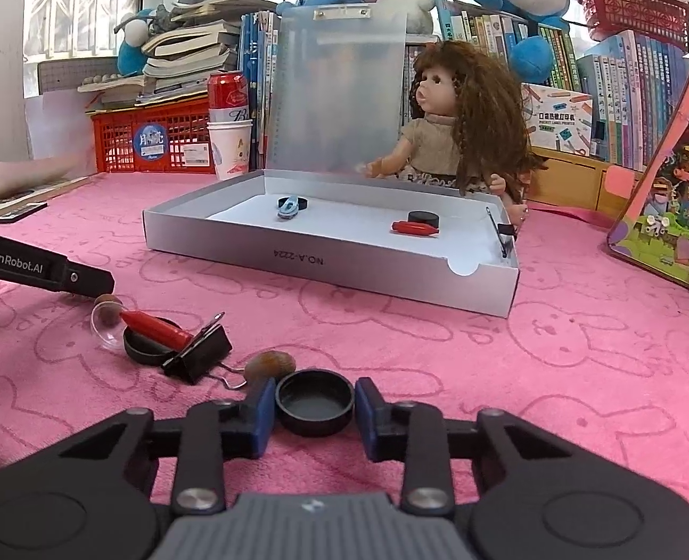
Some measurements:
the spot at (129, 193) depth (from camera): 560 mm.
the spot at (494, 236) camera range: 384 mm.
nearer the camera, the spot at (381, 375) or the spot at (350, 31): The spot at (381, 375).
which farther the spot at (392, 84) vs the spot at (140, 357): The spot at (392, 84).
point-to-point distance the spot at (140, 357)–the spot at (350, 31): 605 mm.
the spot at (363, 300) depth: 264 mm.
